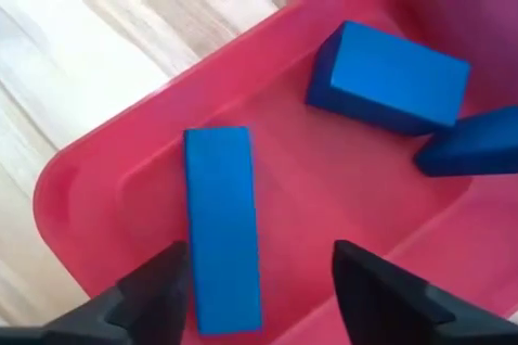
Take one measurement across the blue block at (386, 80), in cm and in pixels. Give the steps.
Actual size ≈ 6.5 cm
Edges: (316, 57), (459, 105)
Size in pixels = sqrt((459 - 316)^2 + (105 - 57)^2) = 151 px
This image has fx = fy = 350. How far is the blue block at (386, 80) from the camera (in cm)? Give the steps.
Distance = focal length * actual size / size in pixels = 350 * 6.5 / 151 = 15.1 cm
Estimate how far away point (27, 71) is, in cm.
15.9
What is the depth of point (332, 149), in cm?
17.5
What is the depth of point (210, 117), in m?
0.167
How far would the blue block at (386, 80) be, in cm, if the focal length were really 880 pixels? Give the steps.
Distance = focal length * actual size / size in pixels = 880 * 6.5 / 151 = 37.9 cm
